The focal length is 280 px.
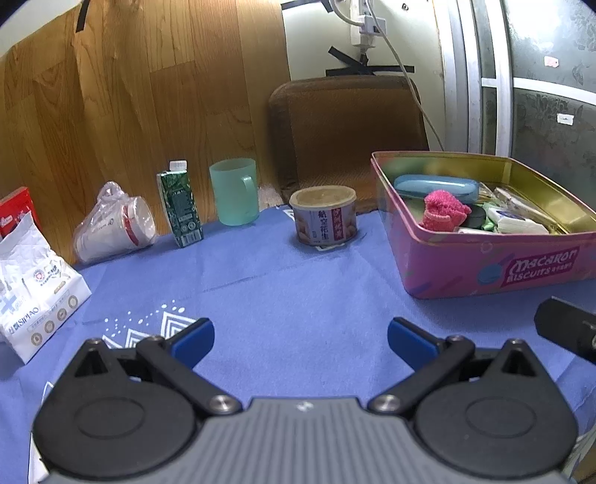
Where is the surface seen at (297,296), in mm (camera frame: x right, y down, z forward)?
(-8, 38, 265)

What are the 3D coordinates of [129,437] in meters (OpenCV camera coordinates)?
(-0.037, 0.038, 0.041)

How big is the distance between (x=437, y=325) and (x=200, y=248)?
1.064 ft

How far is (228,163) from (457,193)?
14.76 inches

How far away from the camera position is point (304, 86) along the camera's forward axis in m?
0.458

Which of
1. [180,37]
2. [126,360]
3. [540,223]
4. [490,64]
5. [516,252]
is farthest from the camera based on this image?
[490,64]

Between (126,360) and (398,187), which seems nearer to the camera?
(126,360)

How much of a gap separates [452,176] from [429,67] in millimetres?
321

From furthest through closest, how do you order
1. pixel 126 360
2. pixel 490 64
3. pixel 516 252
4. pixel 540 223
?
pixel 490 64, pixel 540 223, pixel 516 252, pixel 126 360

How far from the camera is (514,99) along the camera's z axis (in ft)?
1.269

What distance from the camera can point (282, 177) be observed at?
1.728 feet

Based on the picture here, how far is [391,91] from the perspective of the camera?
0.496 m

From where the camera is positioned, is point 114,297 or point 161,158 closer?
point 114,297

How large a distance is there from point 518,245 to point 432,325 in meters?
0.109

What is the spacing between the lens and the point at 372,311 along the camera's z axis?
233 millimetres

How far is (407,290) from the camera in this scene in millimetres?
249

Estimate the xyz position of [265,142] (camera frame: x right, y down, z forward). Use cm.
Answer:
(-7.8, -22.3, 50.7)

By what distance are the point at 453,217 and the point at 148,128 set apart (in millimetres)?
521

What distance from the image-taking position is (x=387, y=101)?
0.504 meters

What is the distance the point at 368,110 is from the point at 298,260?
37.9 cm

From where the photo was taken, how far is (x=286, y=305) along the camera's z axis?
25.6 cm

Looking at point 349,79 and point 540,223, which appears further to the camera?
point 349,79

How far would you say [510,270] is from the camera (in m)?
0.211
